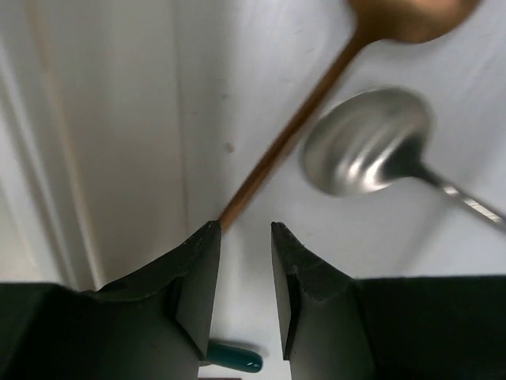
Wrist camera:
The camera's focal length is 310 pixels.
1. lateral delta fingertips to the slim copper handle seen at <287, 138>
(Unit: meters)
Around 0.021 m right.
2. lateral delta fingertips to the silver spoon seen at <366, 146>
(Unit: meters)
Around 0.054 m right.
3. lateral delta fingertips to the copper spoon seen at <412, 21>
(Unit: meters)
Around 0.060 m right.
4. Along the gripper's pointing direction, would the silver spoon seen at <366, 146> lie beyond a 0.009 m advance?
yes
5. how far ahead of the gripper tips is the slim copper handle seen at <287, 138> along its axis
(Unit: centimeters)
Around 2.7 cm forward.
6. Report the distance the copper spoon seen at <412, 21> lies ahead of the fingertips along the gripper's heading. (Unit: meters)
0.032 m forward.
